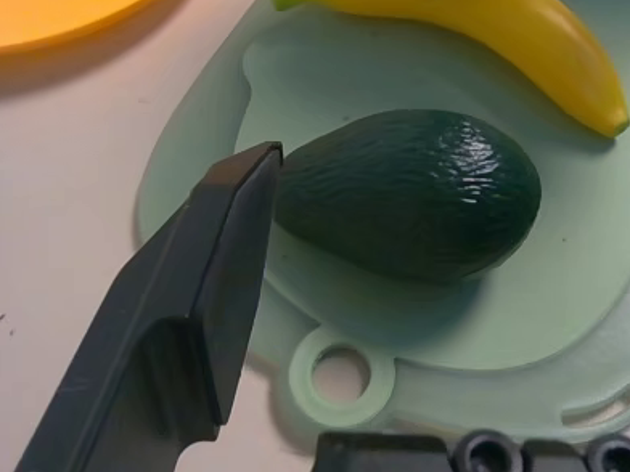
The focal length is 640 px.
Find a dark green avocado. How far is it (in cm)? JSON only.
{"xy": [413, 195], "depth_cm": 18.2}
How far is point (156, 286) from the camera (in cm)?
8.3
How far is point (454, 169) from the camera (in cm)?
18.3
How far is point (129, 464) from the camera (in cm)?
7.3
